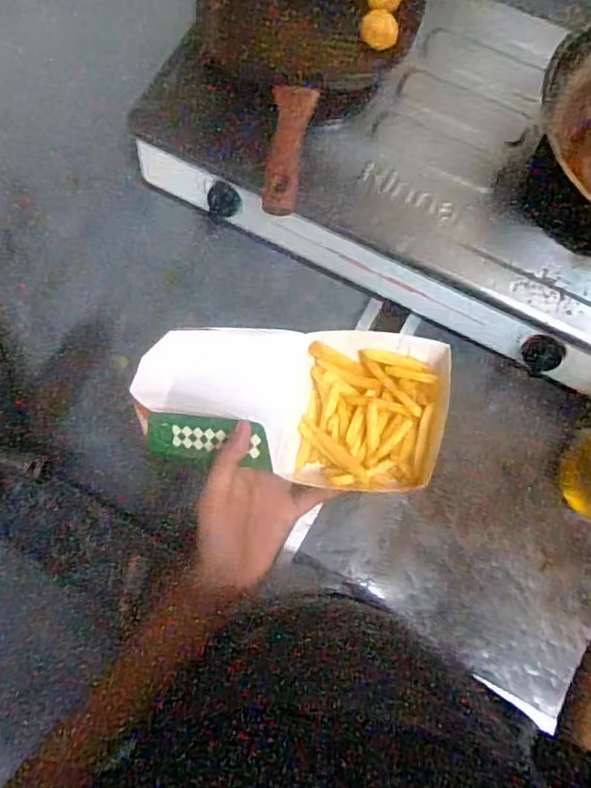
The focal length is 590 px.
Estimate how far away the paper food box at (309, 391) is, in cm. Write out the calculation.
Edges: (130, 393), (447, 415)
Physical size ≈ 25.4 cm
Apparent size = sqrt((447 - 130)^2 + (415 - 393)^2) = 318 px
Depth = focal length * physical size / apparent size = 590 * 25.4 / 318 = 47.1 cm
